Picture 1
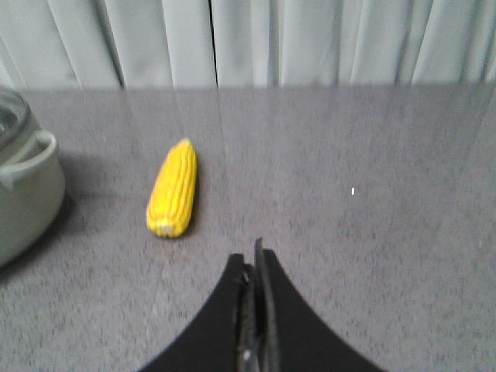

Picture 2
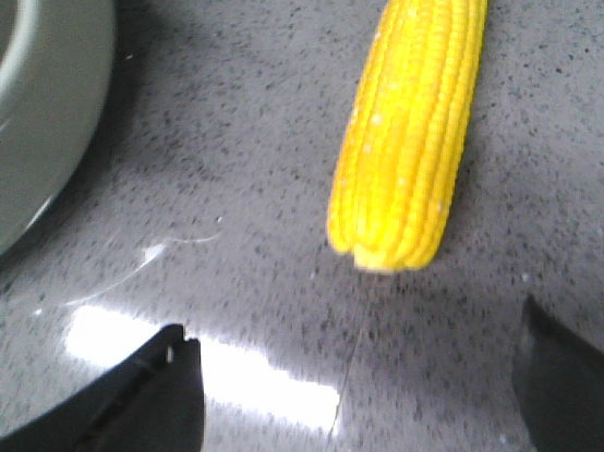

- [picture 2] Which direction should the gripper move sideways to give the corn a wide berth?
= left
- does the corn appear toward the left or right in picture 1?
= left
